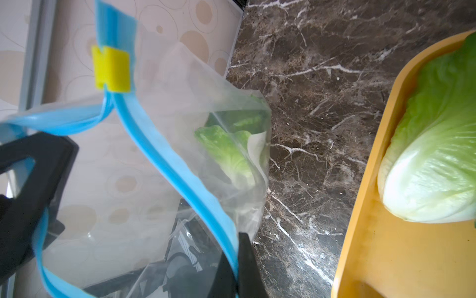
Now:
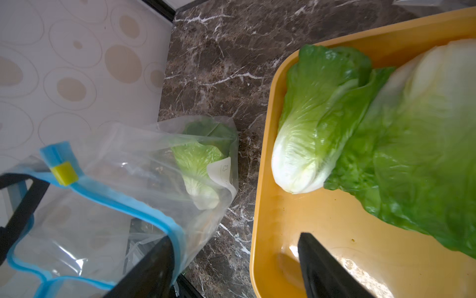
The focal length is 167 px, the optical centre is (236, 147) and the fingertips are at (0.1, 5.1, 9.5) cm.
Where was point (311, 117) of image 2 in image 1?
out of view
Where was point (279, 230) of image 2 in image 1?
[365, 255]
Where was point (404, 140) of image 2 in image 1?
out of view
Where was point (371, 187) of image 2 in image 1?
out of view
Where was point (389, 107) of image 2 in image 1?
out of view
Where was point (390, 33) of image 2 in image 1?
out of view
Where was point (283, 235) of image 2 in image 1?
[369, 262]
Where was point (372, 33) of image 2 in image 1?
out of view
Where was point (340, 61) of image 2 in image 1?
out of view
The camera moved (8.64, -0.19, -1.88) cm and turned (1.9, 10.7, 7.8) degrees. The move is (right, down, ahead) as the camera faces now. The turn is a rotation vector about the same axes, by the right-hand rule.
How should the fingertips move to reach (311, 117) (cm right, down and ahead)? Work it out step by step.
Match in image 1: out of view, so can't triangulate
Estimated depth ≈ 18.9 cm
Right of the camera = (x - centre x) * depth / focal length = (311 - 236) * 18.9 / 167 = 8.5 cm
Down from the camera = (y - centre y) * depth / focal length = (117 - 147) * 18.9 / 167 = -3.4 cm
Offset = (right, down, depth) - fingertips = (8.5, -3.4, 18.9) - (0.1, 5.1, 9.5) = (8.4, -8.5, 9.4) cm
Between the fingers? no
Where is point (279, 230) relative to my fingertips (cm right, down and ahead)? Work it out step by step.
Match in image 1: (365, 255)
Lens distortion: small
With the camera's turn undone = (365, 255) rotated by (-1.9, -10.7, -7.8) degrees = (335, 235)
Disparity in x = 335 - 279 = 56 px
Pixels from centre = 335 - 236 = 99 px
Depth = (focal length * move right - pixels from centre * move ahead) / disparity = (167 * 8.64 - 99 * (-1.88)) / 56 = (1442.88 - (-186.12)) / 56 = 1629 / 56 = 29.1 cm
Right of the camera ≈ 7.4 cm
Down from the camera ≈ 13.4 cm
Offset = (right, down, depth) - fingertips = (7.4, 13.4, 29.1) - (0.1, 5.1, 9.5) = (7.3, 8.3, 19.6) cm
Between the fingers? no
